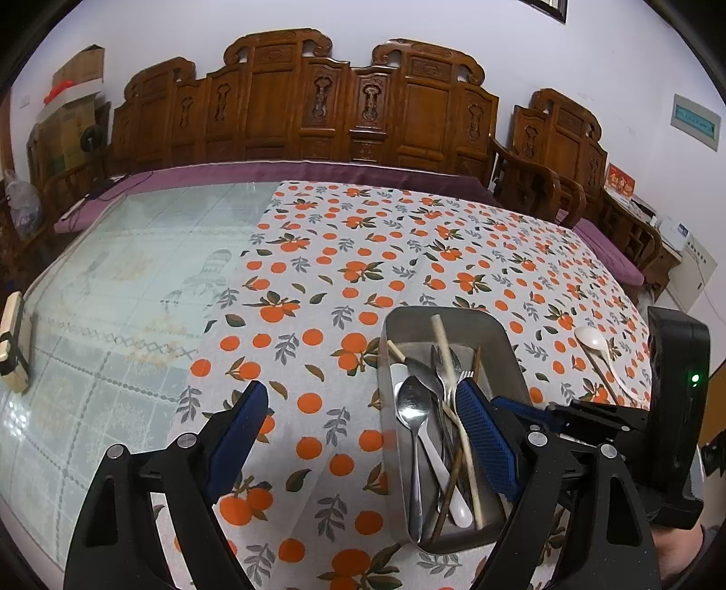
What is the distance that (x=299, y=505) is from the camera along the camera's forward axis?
6.70 inches

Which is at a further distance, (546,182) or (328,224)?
(546,182)

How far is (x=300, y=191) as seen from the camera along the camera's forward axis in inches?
21.70

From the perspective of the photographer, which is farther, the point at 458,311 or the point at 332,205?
the point at 332,205

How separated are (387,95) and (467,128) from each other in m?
0.394

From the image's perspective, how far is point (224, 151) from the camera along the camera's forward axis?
1.061 m

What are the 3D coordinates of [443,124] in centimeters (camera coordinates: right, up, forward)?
(37.1, 83.8, 102.6)

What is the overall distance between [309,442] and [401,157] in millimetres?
1218

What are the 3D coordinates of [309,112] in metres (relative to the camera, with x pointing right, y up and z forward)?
(-0.233, 0.869, 1.000)

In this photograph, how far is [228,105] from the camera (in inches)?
37.15

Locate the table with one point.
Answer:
(114, 282)

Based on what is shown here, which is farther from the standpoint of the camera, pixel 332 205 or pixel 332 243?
pixel 332 205

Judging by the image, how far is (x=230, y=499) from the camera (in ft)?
0.533

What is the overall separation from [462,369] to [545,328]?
6.83 inches

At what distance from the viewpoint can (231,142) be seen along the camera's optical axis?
1.040 metres

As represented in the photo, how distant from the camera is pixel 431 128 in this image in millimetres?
1040

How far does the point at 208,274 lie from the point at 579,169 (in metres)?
1.753

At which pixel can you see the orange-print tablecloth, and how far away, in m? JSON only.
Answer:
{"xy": [318, 272], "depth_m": 0.363}

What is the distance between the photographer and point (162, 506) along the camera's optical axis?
0.459 ft
